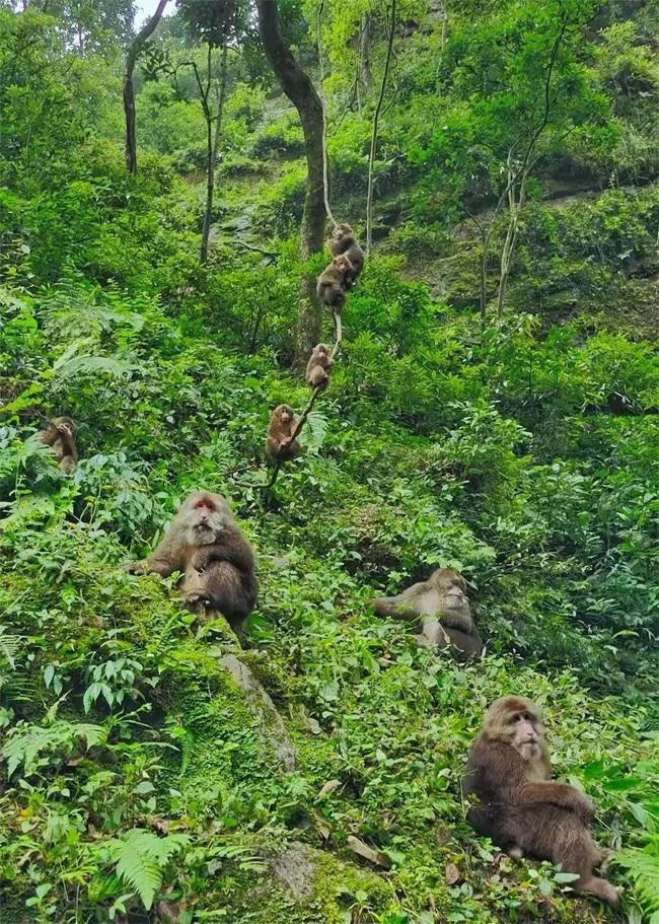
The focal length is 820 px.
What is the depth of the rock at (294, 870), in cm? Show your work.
Endpoints: (298, 841), (299, 900)
Real size ≈ 25.2 cm
Size in the image = √((299 − 298)² + (900 − 841)²) = 59 px
Distance = focal length × real size / size in the image = 820 × 25.2 / 59 = 350.2 cm
